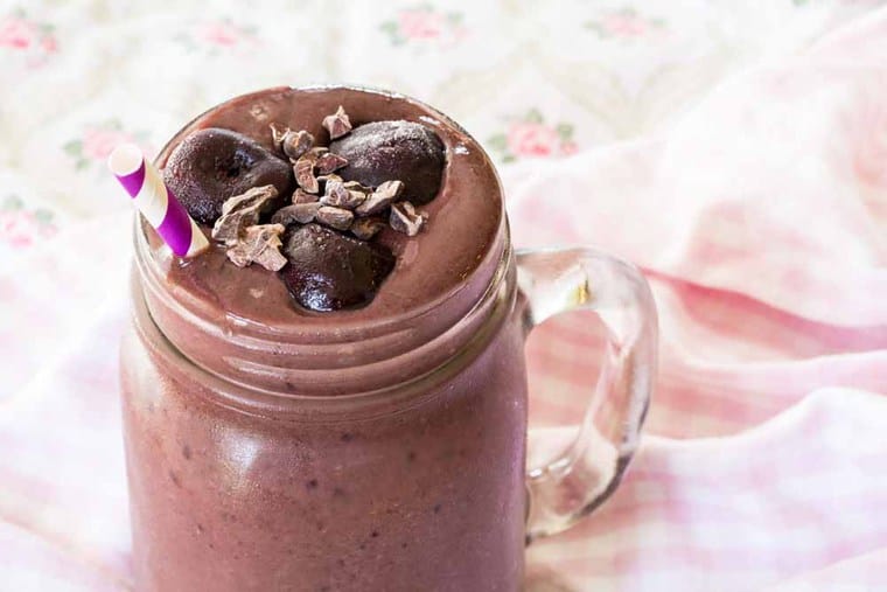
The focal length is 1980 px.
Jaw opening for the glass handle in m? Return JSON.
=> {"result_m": 0.029}
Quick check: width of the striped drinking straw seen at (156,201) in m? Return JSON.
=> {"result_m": 0.006}
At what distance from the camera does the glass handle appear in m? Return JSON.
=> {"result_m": 0.433}
